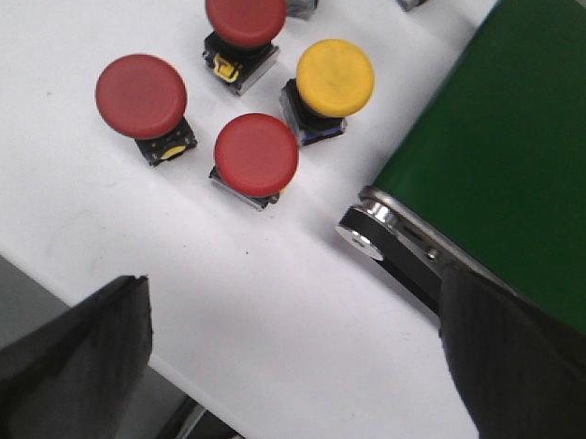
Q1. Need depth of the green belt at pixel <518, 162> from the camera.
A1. Around 230 mm.

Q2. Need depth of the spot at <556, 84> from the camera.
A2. Around 236 mm.

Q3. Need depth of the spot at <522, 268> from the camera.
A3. Around 226 mm.

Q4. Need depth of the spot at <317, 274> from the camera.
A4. Around 281 mm.

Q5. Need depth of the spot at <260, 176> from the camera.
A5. Around 205 mm.

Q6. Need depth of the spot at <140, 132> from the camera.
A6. Around 199 mm.

